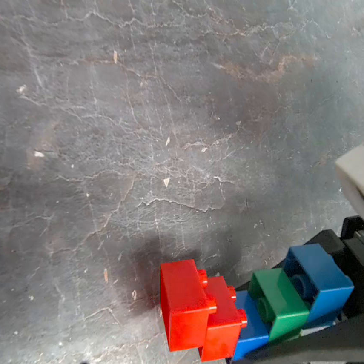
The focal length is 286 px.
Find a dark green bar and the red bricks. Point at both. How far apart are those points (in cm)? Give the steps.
Dark green bar: at (277, 303), depth ≈ 16.0 cm
Red bricks: at (195, 310), depth ≈ 13.8 cm
Difference across the image ≈ 4.9 cm
Depth difference = 16.0 - 13.8 = 2.2 cm
Distance = √(difference across the image² + depth difference²) = √(4.9² + 2.2²) = 5.4 cm
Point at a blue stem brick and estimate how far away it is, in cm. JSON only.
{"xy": [250, 334], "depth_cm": 16.0}
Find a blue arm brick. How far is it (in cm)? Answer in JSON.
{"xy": [320, 280], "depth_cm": 15.7}
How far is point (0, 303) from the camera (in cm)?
12.3
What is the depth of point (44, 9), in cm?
13.8
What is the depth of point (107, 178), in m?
0.16
